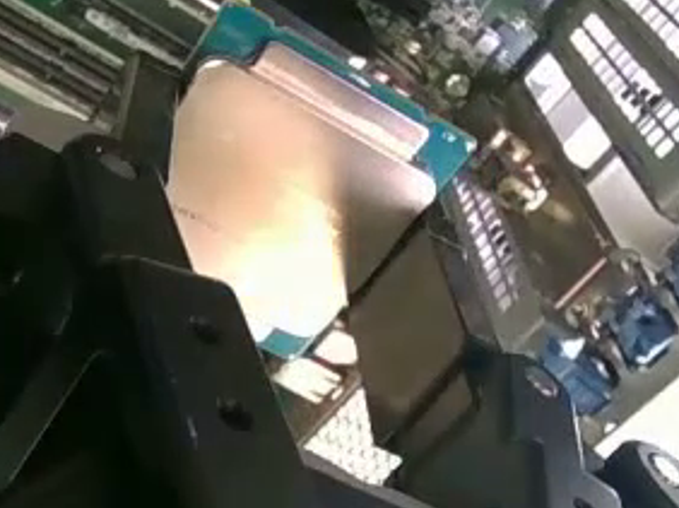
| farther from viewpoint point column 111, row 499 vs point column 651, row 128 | Point column 651, row 128. |
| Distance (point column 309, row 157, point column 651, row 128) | 0.15 m. |
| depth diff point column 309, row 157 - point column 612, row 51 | -0.15 m. |
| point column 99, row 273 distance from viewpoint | 0.09 m. |
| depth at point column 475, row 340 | 0.13 m. |
